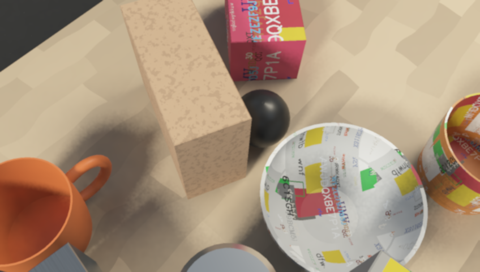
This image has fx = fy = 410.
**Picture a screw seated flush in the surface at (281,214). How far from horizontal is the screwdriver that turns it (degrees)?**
46 deg.

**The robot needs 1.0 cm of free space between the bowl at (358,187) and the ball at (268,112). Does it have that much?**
Yep.

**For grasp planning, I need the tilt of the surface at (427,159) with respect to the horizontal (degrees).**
84 deg.

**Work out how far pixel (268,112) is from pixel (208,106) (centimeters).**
8.6 cm.

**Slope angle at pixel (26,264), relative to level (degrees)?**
90 deg.

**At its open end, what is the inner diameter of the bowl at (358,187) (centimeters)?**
13.2 cm.

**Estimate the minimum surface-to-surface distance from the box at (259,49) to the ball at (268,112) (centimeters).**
3.7 cm.

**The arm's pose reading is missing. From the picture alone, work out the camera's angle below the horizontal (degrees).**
62 deg.

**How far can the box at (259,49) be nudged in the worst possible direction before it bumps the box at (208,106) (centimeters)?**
3.0 cm.

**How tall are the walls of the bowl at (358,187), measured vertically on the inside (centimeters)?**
5.4 cm.

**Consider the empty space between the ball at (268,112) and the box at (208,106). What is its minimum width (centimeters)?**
0.5 cm.

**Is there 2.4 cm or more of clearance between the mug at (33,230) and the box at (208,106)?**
Yep.

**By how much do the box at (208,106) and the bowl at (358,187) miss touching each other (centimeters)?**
1.8 cm.

